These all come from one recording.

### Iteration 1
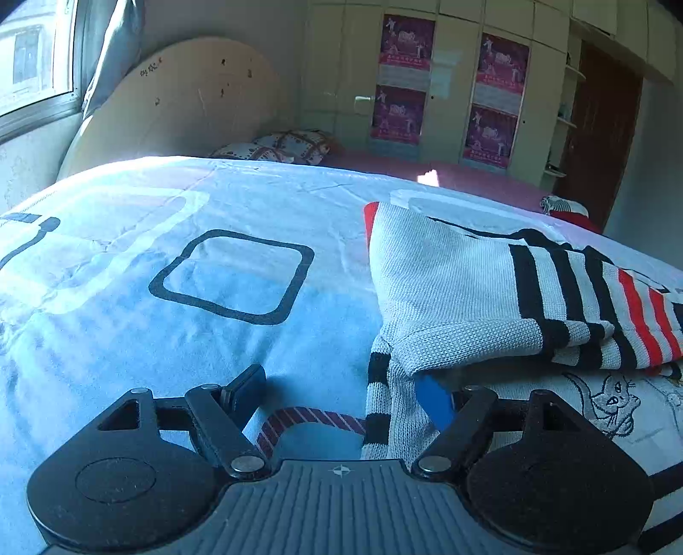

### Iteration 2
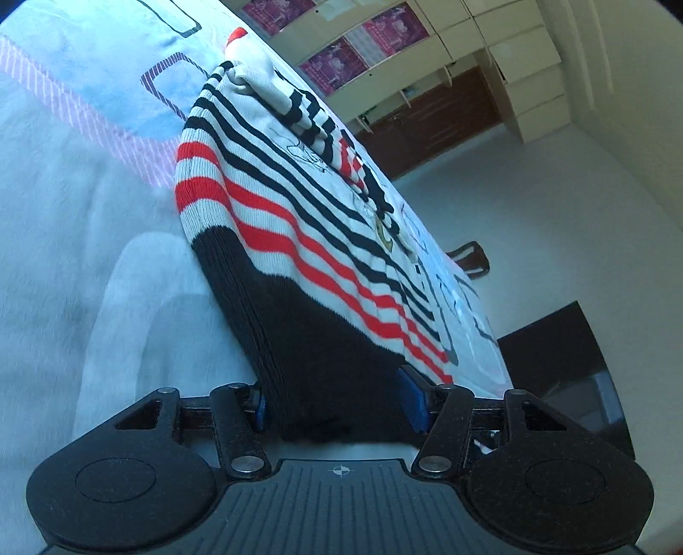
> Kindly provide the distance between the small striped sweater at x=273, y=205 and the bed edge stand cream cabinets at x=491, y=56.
316.6cm.
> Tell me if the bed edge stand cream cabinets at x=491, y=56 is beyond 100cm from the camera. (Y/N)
Y.
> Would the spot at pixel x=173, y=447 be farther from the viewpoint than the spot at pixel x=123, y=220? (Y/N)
N.
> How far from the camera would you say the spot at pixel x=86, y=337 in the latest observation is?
8.5cm.
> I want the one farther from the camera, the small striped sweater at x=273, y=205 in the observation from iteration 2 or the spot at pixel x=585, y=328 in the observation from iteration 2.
The spot at pixel x=585, y=328 in the observation from iteration 2.
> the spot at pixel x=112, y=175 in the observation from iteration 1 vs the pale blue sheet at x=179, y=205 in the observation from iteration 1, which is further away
The spot at pixel x=112, y=175 in the observation from iteration 1.
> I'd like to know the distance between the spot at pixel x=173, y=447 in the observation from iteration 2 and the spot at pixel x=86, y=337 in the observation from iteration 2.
5.9cm.
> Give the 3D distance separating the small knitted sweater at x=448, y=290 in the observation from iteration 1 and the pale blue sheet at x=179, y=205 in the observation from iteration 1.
29.7cm.
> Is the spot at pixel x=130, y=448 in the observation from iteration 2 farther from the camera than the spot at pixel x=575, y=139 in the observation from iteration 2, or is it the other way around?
The spot at pixel x=575, y=139 in the observation from iteration 2.
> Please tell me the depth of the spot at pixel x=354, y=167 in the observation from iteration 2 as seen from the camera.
45.9cm.
